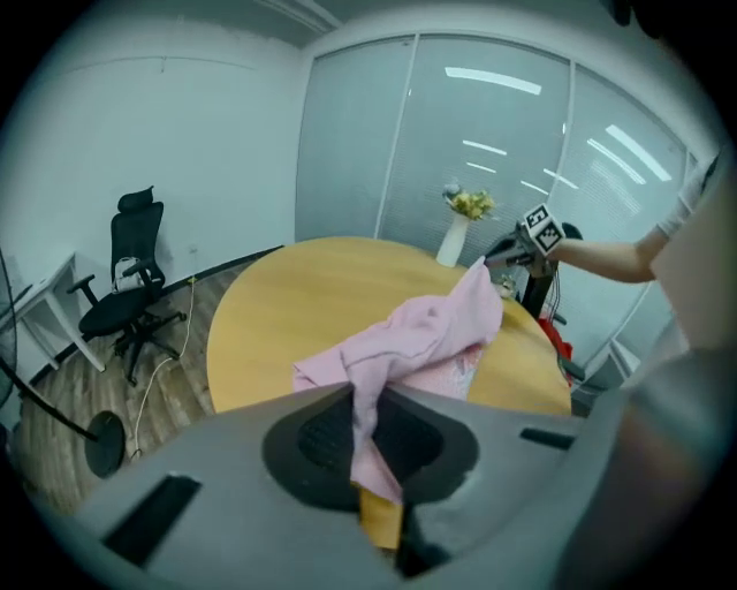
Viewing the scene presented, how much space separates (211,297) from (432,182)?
2013mm

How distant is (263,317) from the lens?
30.4cm

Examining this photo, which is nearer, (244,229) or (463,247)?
(463,247)

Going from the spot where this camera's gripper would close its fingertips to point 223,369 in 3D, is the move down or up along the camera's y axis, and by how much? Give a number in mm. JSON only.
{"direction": "down", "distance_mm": 58}

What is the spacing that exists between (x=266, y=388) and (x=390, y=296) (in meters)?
0.336

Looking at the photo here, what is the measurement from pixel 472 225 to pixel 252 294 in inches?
49.10

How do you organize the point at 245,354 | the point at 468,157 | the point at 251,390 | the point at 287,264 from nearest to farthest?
1. the point at 251,390
2. the point at 245,354
3. the point at 287,264
4. the point at 468,157

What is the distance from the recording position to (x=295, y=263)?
0.500 metres

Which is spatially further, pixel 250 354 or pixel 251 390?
pixel 250 354

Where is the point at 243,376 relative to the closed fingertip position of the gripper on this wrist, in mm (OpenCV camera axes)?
(-184, 65, 95)

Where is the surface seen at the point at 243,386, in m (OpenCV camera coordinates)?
(-0.169, 0.128, 0.193)

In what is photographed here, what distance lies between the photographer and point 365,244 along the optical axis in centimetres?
74.9

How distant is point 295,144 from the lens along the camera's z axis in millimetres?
1385

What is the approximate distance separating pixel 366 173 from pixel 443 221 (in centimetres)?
71.7

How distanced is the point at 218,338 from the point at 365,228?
138.7 centimetres

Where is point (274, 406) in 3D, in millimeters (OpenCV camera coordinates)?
(-40, 49, 63)

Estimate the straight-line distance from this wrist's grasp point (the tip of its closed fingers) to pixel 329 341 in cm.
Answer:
19.6

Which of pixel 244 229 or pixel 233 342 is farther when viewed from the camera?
pixel 244 229

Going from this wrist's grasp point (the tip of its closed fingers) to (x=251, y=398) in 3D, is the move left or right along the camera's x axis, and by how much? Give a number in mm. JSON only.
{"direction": "left", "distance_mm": 159}

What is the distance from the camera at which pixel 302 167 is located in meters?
1.499

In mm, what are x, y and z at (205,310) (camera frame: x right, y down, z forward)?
(-1331, 136, 1130)

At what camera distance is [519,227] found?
304 millimetres

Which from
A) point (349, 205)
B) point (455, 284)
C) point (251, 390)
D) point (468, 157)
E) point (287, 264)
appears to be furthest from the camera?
point (349, 205)

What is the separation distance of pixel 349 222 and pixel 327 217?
10.74 inches

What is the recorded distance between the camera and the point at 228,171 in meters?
1.110

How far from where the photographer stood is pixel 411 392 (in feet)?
0.288

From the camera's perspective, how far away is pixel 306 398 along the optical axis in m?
0.078
